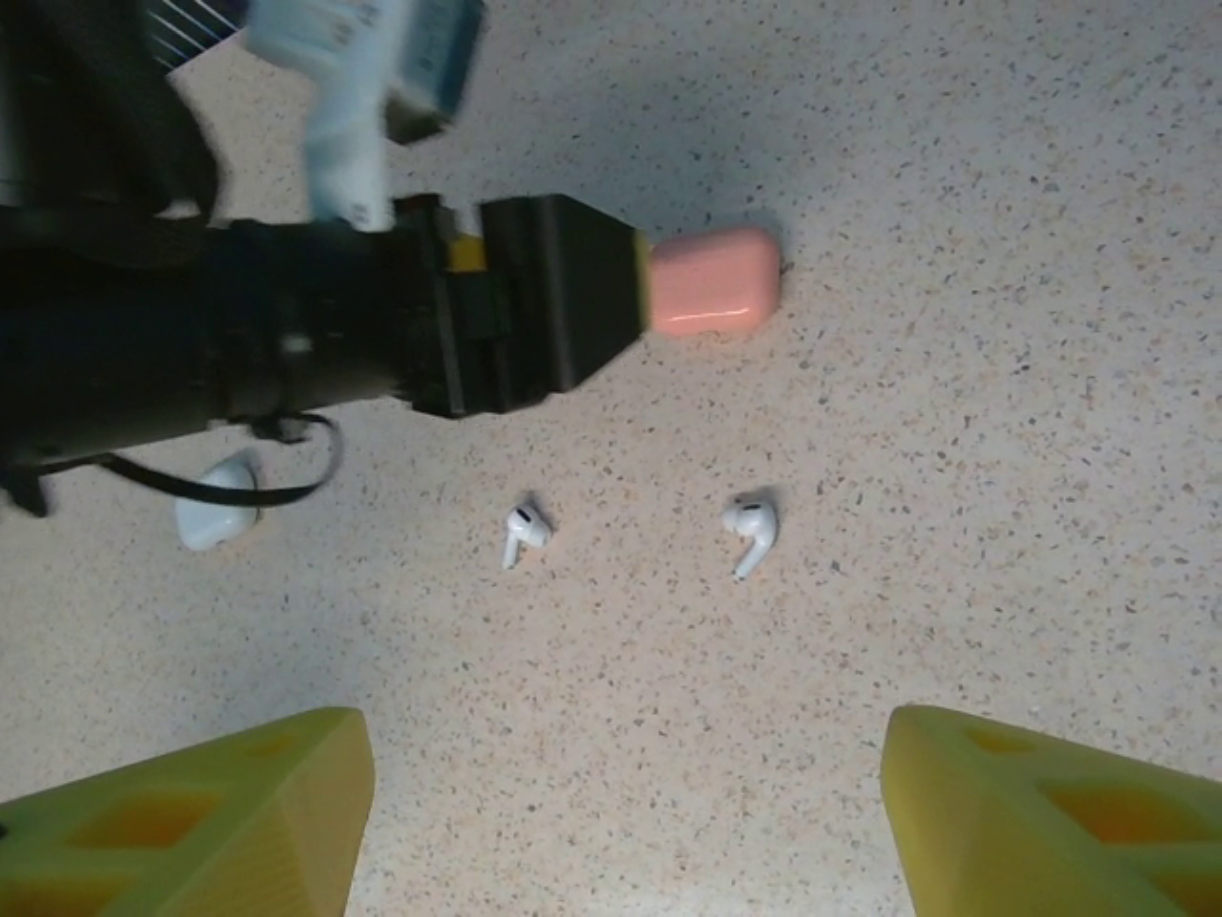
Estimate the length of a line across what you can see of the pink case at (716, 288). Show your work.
Actual size ≈ 4.1 cm
Opposite edges: (716, 232), (716, 329)
Apparent size = 329 − 232 = 97 px
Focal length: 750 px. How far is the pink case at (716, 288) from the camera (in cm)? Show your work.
Depth = focal length × actual size / apparent size = 750 × 4.1 / 97 = 31.7 cm
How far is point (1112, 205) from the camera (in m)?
0.269
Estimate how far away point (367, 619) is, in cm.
40.8
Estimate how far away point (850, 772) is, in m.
0.287
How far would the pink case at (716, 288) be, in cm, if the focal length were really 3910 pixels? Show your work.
Depth = focal length × actual size / apparent size = 3910 × 4.1 / 97 = 165.3 cm
